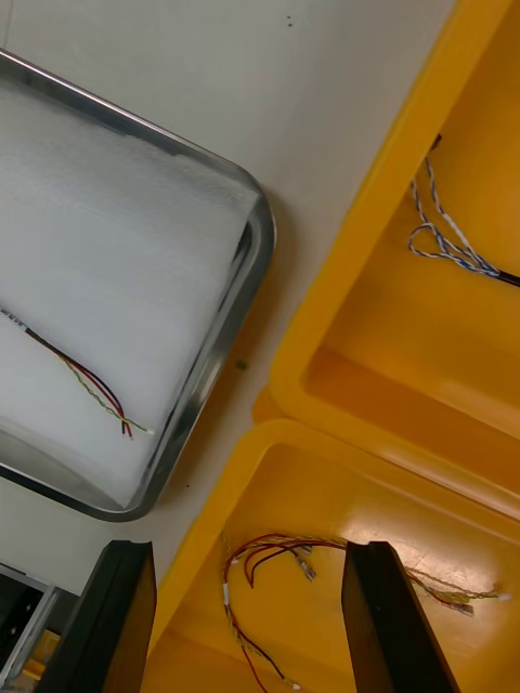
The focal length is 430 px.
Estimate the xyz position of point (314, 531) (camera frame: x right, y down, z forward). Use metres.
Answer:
(0.048, 0.139, 0.320)

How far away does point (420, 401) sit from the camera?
0.264 meters

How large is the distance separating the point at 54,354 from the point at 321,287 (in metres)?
0.194

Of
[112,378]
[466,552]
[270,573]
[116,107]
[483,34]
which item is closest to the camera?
[483,34]

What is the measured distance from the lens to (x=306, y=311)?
0.196 m

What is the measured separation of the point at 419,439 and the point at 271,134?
7.14 inches

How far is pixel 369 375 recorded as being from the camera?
0.267m

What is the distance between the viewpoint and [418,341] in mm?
259

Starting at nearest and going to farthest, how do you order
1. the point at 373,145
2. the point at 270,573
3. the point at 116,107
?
the point at 116,107 → the point at 373,145 → the point at 270,573

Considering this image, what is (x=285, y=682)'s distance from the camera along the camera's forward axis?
0.384 metres

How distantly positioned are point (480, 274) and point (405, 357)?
6.3cm

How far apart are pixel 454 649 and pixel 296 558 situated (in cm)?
15.7

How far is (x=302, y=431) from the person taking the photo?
218 millimetres

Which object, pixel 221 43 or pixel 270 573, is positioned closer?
pixel 221 43

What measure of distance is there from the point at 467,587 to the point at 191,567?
0.707 ft

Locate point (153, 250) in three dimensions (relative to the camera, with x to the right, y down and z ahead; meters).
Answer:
(-0.058, -0.057, 0.255)

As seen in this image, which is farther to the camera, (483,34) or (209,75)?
(209,75)

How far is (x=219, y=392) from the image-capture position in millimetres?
293

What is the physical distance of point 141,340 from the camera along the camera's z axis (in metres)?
0.276

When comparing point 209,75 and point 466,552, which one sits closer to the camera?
point 209,75

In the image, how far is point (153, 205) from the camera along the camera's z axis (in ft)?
0.806

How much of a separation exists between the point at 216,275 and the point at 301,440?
10.8 centimetres

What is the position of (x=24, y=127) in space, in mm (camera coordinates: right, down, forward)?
(-128, -124, 240)
